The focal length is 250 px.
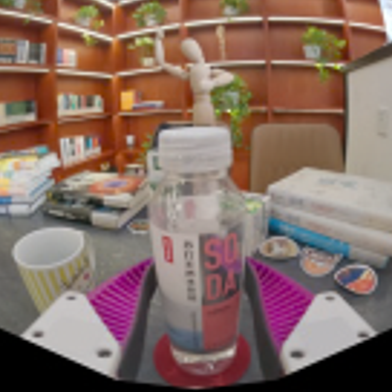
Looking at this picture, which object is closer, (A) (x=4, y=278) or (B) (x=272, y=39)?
(A) (x=4, y=278)

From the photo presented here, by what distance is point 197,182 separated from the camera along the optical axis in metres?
0.112

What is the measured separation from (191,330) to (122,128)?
277.3 cm

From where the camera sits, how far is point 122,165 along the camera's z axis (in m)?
2.742

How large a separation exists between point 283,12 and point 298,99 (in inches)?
34.51

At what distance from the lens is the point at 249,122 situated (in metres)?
2.297

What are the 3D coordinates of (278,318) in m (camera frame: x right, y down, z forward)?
(0.033, 0.052, 0.091)

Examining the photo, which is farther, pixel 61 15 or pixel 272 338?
pixel 61 15

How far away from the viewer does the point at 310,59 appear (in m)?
1.797

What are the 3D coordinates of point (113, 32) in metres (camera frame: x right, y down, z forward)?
(-0.890, -1.692, 2.157)

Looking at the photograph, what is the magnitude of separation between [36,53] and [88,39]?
0.615 m

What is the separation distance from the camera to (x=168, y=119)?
8.380 ft

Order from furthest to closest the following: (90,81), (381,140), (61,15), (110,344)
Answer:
(90,81)
(61,15)
(381,140)
(110,344)

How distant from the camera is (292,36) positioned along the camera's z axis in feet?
6.154

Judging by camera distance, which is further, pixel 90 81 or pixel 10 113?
pixel 90 81

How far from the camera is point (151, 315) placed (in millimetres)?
257

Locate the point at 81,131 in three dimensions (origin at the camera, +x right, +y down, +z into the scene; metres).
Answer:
(-1.160, -0.626, 2.310)

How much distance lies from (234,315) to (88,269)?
151 millimetres

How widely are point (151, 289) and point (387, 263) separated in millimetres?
345

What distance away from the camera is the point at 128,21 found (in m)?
2.234

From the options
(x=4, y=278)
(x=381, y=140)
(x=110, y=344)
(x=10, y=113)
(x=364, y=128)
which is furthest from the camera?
(x=10, y=113)

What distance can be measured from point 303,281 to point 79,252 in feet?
0.874

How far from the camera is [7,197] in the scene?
1.611 ft
